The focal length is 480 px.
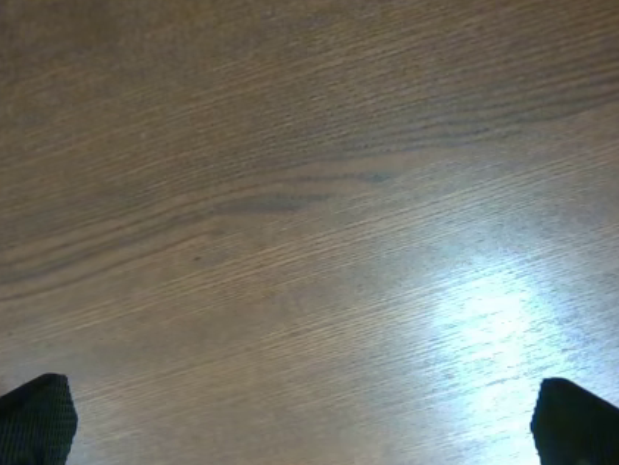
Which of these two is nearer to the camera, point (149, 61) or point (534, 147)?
point (149, 61)

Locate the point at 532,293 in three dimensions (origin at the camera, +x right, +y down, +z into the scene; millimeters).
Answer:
(137, 37, 293)

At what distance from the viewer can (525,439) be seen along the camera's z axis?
0.33 m

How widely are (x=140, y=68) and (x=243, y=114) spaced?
0.181 ft

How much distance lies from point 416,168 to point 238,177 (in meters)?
0.10

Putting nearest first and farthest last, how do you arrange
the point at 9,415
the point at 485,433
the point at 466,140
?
the point at 9,415 < the point at 466,140 < the point at 485,433

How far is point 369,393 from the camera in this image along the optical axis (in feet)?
0.99

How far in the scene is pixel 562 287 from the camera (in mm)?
294

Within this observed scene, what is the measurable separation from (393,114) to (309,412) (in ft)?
0.62

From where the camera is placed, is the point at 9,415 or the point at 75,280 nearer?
the point at 9,415

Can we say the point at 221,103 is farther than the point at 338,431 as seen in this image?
No

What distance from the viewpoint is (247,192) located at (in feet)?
0.85

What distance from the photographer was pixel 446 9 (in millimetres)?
240

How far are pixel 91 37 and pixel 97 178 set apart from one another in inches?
2.75

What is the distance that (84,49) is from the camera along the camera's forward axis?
0.755ft

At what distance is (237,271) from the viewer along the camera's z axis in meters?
0.27

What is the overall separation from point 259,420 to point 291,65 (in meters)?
0.21

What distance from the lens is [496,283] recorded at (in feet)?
0.95

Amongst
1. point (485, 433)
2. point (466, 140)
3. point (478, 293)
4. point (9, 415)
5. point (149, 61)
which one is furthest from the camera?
point (485, 433)

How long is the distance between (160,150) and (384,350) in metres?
0.18

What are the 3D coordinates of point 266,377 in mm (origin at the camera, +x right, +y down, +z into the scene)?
(-26, 88, 292)

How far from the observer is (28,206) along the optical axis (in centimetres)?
24.9

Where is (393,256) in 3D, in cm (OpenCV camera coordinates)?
(4.8, 1.4, 27.7)
